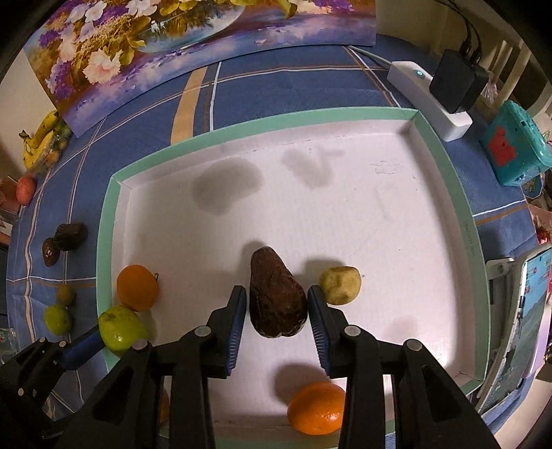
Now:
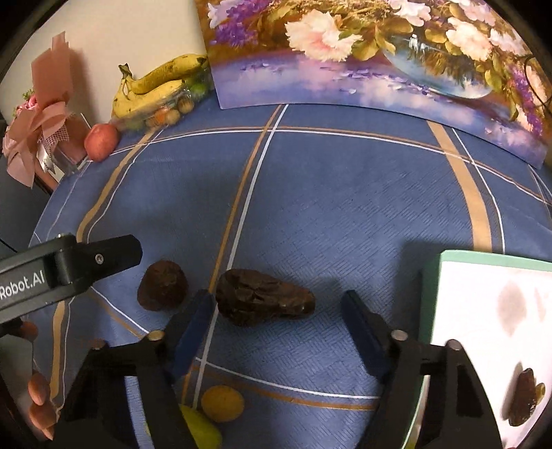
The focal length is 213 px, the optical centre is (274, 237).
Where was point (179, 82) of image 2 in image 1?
[52, 132]
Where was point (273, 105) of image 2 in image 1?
[99, 122]
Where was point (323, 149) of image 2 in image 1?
[107, 142]
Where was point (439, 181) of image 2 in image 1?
[162, 121]
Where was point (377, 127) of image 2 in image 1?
[143, 105]
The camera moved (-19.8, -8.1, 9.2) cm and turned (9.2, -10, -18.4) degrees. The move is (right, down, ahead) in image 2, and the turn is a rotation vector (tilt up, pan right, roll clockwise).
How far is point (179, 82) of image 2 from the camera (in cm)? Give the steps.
Match in image 1: (52, 132)
Lens distortion: too large to triangulate
Estimated depth ≈ 23.3 cm
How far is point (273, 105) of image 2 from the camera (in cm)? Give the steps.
Match in image 1: (99, 122)
Lens distortion: too large to triangulate
Estimated depth ≈ 24.0 cm
